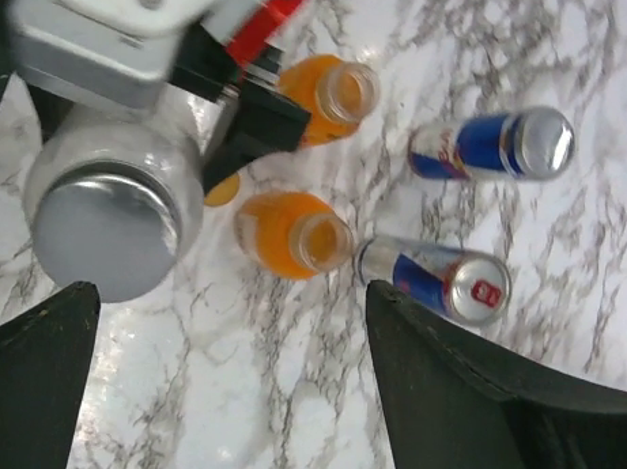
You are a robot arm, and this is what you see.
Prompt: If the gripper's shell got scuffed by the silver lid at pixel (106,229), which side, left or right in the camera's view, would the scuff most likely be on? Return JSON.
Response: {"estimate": "left"}

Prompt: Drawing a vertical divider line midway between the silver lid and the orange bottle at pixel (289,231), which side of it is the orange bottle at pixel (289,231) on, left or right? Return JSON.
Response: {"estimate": "right"}

